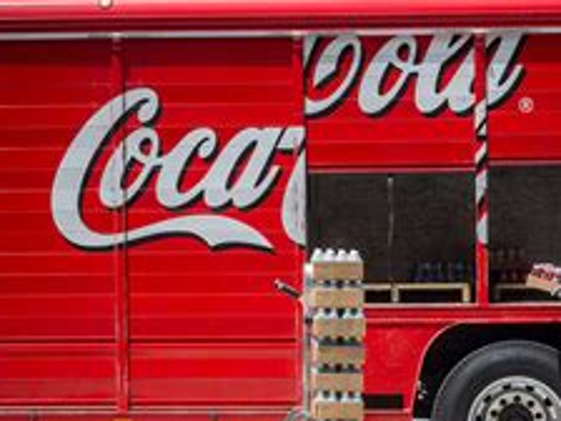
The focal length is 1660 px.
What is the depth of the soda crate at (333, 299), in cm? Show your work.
Edge pixels: (303, 298), (364, 297)
True span ≈ 36.6 cm
Apparent span = √((364 − 303)² + (298 − 297)²) = 61 px
Depth = focal length × true span ÷ apparent span = 1660 × 36.6 ÷ 61 = 996.0 cm
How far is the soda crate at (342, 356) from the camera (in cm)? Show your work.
Edge pixels: (314, 357), (364, 357)
True span ≈ 30.2 cm
Apparent span = 364 − 314 = 50 px
Depth = focal length × true span ÷ apparent span = 1660 × 30.2 ÷ 50 = 1002.6 cm
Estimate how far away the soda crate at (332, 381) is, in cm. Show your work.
Edge pixels: (308, 382), (363, 384)
True span ≈ 33.0 cm
Apparent span = √((363 − 308)² + (384 − 382)²) = 55 px
Depth = focal length × true span ÷ apparent span = 1660 × 33.0 ÷ 55 = 996.0 cm
